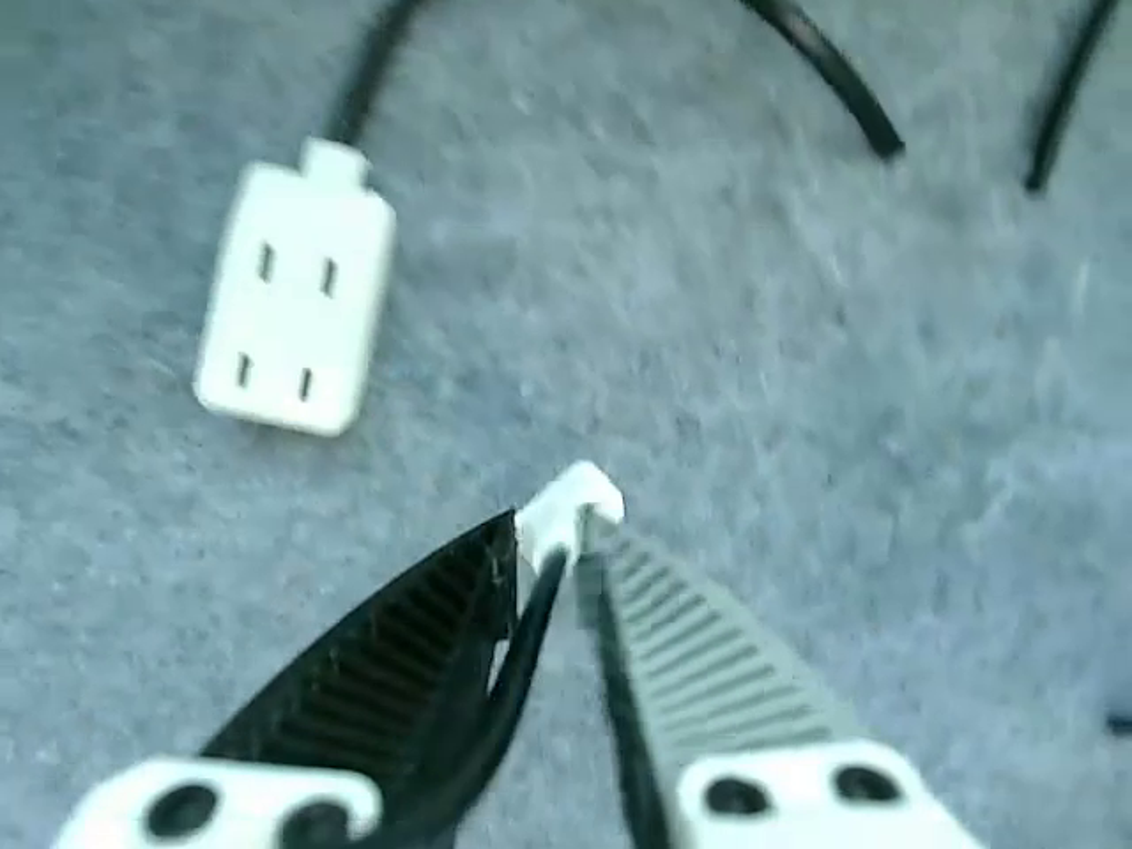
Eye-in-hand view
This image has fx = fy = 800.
**wondering how long the white outlet block is
Tell me briefly.**
Around 5.6 cm, longest side.

